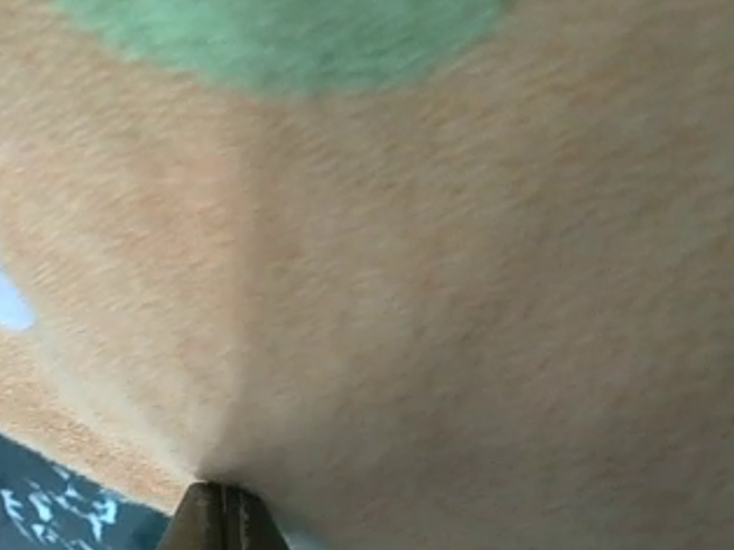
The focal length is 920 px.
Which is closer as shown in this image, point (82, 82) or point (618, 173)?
point (618, 173)

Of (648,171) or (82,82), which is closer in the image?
(648,171)

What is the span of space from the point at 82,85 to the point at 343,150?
0.098 ft

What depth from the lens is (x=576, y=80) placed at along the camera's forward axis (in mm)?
66

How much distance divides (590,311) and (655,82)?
0.86 inches

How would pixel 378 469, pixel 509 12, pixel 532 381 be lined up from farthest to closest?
pixel 378 469 → pixel 532 381 → pixel 509 12

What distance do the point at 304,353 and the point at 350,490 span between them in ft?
0.08

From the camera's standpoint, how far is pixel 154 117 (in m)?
0.09

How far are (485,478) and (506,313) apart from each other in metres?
0.03

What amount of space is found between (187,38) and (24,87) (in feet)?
0.09

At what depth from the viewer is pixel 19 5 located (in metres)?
0.09

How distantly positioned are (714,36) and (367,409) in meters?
0.06

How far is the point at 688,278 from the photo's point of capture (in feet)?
0.24

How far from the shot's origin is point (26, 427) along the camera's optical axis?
164 millimetres

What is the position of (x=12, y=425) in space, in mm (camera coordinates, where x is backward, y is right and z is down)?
(-167, -68, 29)

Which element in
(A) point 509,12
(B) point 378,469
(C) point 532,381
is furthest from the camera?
(B) point 378,469

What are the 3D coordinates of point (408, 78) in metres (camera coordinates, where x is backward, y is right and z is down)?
(-0.072, 0.003, -0.015)

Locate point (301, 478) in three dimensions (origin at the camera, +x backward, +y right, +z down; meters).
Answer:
(-0.121, -0.009, 0.027)

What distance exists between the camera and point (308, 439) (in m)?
0.11

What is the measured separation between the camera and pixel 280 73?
77 mm

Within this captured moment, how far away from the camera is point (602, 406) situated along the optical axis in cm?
8.6

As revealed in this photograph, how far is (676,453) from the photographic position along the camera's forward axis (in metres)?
0.09

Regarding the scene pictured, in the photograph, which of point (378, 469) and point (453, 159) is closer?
point (453, 159)
